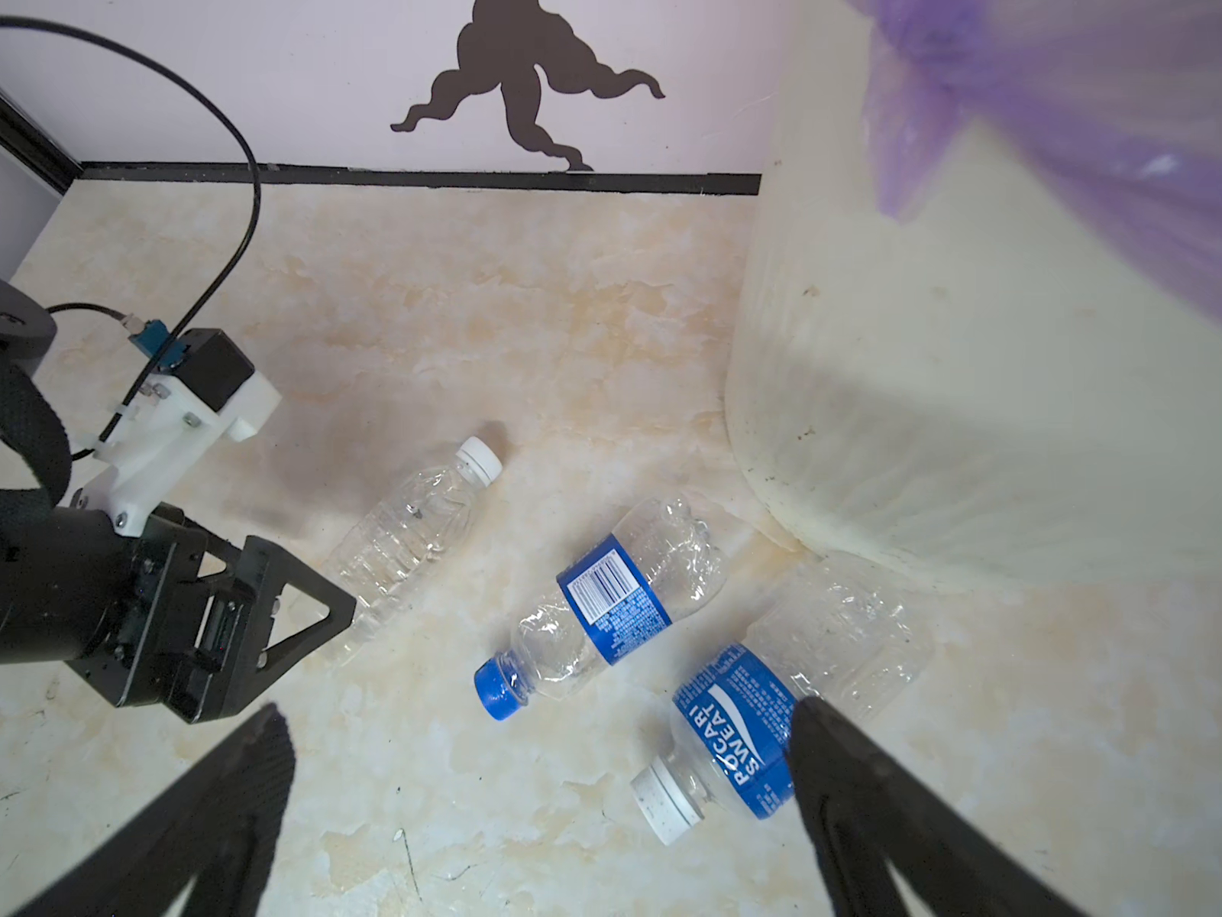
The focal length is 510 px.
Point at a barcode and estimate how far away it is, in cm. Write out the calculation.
Position in the image: (602, 587)
Edge pixels: (577, 606), (627, 567)
Span in pixels = √((627 - 577)² + (606 - 567)²) = 63 px
Actual span ≈ 3.4 cm
Distance from the camera = focal length × actual span / span in pixels = 510 × 3.4 / 63 = 27.5 cm
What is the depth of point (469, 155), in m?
0.503
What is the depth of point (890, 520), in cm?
21.7
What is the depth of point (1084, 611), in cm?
28.4
